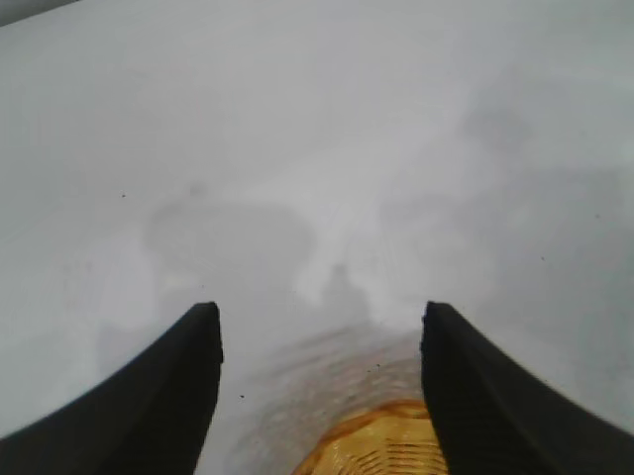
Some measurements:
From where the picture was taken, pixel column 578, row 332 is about twenty-seven centimetres away.
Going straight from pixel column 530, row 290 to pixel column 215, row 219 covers seventeen centimetres.
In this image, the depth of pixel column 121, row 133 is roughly twenty-seven centimetres.
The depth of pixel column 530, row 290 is twenty-seven centimetres.
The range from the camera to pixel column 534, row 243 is twenty-seven centimetres.
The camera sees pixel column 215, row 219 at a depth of twenty-seven centimetres.
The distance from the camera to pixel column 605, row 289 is twenty-seven centimetres.
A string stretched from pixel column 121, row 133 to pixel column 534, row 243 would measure twenty-three centimetres.
